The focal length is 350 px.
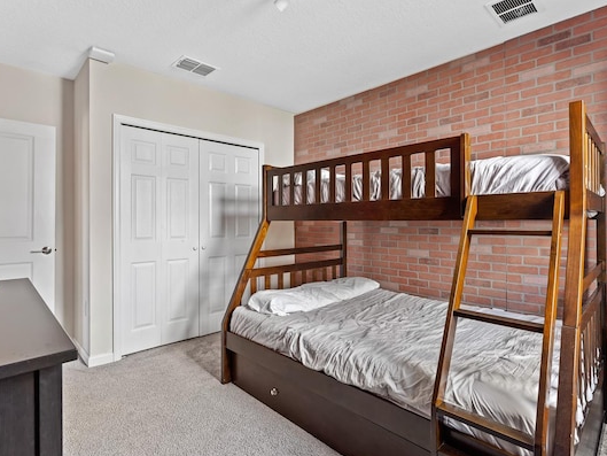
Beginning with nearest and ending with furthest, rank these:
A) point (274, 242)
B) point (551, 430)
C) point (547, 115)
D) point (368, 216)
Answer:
point (551, 430) < point (368, 216) < point (547, 115) < point (274, 242)

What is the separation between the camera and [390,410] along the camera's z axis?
1.55 meters

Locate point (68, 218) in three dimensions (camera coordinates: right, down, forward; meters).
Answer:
(-2.12, -0.08, 3.16)

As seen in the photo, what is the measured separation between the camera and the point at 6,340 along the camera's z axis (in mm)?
909

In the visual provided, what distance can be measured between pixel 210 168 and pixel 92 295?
1582mm

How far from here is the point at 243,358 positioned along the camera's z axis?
7.96 feet

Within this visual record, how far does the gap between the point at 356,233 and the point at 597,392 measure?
221 cm

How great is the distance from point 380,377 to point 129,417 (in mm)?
1539

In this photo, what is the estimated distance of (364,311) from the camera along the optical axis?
2520 millimetres

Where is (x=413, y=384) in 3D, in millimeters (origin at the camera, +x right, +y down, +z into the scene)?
(472, 670, 1509)

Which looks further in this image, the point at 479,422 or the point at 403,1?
the point at 403,1

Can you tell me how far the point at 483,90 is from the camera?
2.78 meters

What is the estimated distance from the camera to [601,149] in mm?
2062

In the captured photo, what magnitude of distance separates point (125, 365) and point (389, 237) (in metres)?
2.53

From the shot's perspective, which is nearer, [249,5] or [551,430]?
[551,430]

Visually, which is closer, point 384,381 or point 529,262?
point 384,381

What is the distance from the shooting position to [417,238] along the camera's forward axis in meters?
3.16

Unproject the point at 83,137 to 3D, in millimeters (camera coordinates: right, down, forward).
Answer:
(-1813, -744, 2901)

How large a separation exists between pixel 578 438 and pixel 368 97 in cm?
310

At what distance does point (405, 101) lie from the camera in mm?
3265

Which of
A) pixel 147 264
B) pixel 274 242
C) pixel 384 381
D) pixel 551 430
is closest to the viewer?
pixel 551 430

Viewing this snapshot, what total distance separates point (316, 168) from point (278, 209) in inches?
19.6

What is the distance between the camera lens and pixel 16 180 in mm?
2883
